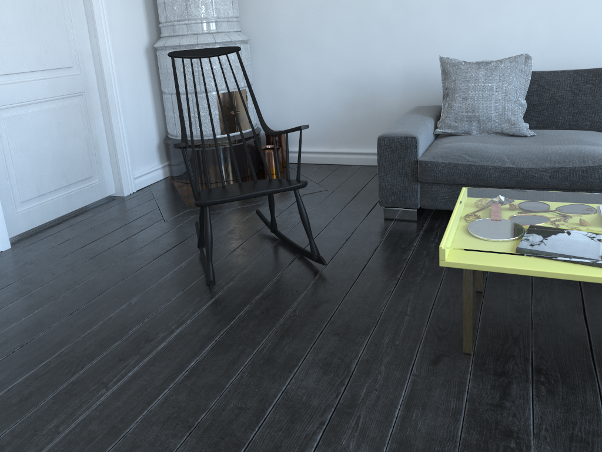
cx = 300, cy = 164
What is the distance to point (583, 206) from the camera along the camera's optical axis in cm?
1019

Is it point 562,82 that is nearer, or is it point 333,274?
point 333,274

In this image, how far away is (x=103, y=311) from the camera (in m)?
2.13

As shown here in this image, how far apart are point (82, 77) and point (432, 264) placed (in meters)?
2.55

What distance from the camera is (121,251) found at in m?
2.74

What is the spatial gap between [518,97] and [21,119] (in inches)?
114

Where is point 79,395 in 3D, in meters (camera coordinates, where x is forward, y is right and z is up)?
(1.62, -0.69, -0.72)

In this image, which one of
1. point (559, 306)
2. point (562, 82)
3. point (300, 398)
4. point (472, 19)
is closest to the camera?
point (300, 398)

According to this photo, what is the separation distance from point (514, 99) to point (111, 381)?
8.03ft

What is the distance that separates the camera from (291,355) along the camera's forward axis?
174cm

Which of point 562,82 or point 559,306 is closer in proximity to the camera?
point 559,306

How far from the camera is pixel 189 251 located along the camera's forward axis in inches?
105

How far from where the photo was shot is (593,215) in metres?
10.0

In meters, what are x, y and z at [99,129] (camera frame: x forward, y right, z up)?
(3.59, -1.40, 0.24)

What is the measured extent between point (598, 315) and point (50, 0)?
3317 mm

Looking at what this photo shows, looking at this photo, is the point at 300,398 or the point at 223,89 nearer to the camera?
the point at 300,398

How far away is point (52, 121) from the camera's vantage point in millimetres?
3237

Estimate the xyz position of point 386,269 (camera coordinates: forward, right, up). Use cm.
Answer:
(230, 38, -47)

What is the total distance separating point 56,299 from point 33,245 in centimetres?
80

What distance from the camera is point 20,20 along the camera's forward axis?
9.87 ft

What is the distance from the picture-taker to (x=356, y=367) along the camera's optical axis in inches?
65.1

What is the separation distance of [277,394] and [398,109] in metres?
2.68

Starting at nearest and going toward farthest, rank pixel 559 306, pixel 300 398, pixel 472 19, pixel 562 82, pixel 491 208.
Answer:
pixel 300 398
pixel 559 306
pixel 562 82
pixel 472 19
pixel 491 208
